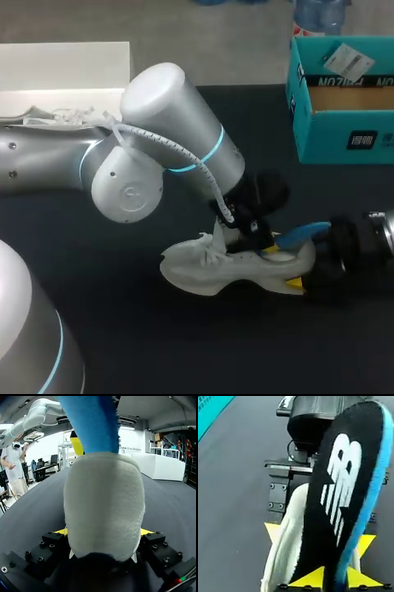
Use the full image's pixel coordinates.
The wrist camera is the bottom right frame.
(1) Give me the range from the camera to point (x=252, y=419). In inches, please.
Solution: around 15.2 inches
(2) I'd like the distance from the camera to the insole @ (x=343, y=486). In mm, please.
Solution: around 90 millimetres
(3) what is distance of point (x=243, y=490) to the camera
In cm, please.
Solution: around 27.9 centimetres
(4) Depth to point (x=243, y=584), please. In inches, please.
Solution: around 8.0 inches
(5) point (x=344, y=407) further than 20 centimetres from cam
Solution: no
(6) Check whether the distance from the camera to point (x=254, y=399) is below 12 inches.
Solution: no
